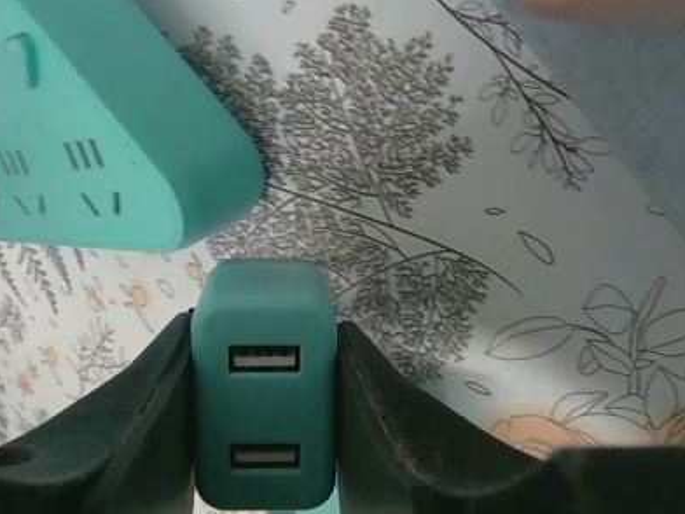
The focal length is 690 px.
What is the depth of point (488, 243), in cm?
14.6
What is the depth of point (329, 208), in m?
0.174
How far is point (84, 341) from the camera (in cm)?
28.4
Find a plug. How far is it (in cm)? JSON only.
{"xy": [262, 326], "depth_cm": 11.8}
